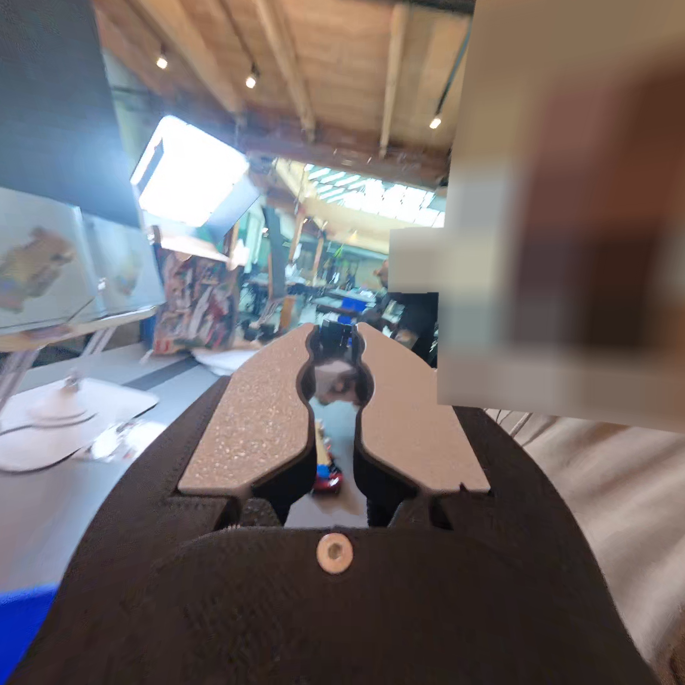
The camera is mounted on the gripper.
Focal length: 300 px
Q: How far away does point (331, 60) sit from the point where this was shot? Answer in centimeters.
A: Approximately 356.7 cm.
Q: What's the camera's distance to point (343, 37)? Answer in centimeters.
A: Close to 319.8 cm.
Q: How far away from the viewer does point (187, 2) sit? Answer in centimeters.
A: That's 325.4 cm.
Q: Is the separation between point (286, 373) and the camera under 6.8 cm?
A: no
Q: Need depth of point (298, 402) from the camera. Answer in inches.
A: 3.3 in.
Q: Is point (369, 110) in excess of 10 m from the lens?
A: no
